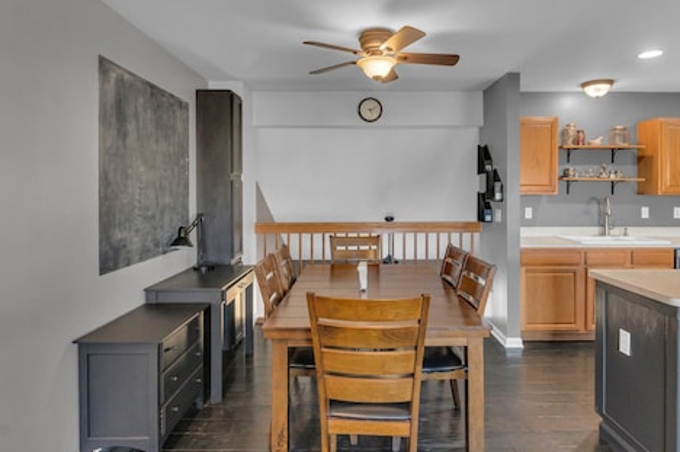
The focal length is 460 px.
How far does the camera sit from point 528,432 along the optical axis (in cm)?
264

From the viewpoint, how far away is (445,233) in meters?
4.94

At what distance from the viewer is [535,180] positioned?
4.41m

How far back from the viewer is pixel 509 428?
106 inches

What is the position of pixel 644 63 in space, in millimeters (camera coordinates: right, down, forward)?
(2483, -1328, 3606)

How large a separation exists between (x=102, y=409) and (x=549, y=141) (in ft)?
13.7

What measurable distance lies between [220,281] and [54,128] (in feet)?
4.91

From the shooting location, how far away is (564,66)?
3724 mm

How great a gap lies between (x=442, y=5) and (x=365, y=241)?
2081 millimetres

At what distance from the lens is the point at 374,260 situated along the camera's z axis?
3901mm

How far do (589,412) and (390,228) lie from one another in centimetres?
254

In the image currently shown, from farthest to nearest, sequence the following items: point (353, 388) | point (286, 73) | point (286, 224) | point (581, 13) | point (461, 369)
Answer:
point (286, 224), point (286, 73), point (581, 13), point (461, 369), point (353, 388)

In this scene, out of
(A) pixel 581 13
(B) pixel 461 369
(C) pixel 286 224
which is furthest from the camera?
(C) pixel 286 224

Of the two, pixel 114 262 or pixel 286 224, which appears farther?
pixel 286 224

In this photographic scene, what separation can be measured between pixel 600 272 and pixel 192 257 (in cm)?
309

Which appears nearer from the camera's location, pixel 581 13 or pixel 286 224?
pixel 581 13

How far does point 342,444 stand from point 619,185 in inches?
156

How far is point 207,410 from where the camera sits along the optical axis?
9.98ft

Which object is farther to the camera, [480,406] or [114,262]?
[114,262]

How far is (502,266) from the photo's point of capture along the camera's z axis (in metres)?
4.17

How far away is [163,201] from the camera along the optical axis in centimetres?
338

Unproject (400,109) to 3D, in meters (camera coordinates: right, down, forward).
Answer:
(0.65, -1.25, 4.91)

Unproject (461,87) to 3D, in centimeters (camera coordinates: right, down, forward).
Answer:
(124, -141, 461)
